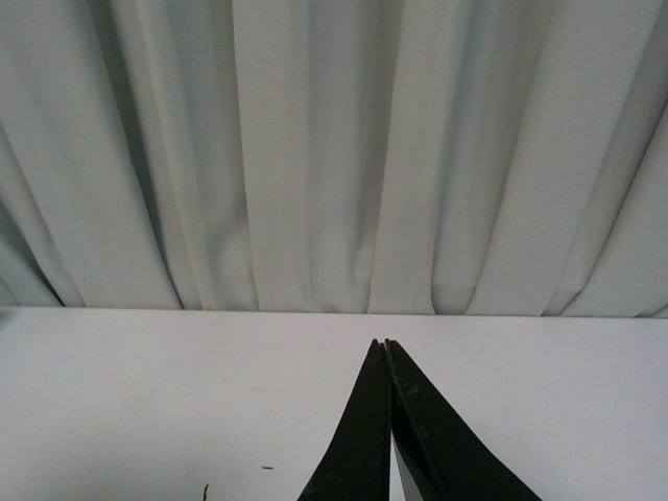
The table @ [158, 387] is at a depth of 44.2 cm.
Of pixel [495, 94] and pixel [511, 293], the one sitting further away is pixel [511, 293].
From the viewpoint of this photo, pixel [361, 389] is 7.9 cm away.
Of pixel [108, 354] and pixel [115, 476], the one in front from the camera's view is pixel [115, 476].
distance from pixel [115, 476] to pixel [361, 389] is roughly 37.8 cm
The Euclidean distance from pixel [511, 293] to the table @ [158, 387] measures 41.7 cm.
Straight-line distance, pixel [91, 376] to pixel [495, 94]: 50.9 cm.
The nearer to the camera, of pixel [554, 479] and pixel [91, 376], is pixel [554, 479].
